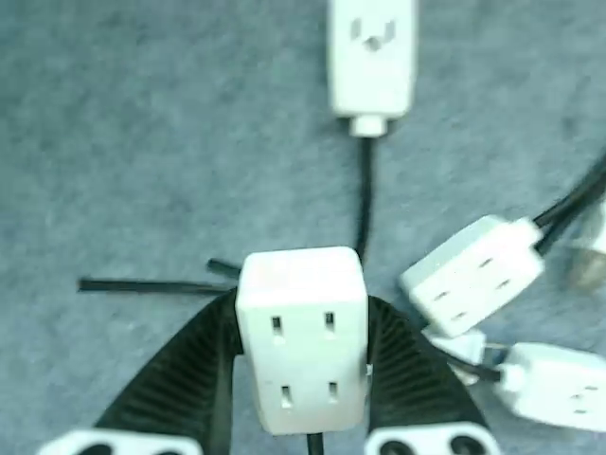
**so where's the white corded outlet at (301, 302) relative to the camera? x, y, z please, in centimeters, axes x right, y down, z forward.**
(-0.3, 1.8, 10.3)

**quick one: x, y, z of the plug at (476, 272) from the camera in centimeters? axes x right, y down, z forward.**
(6.4, 1.7, 16.8)

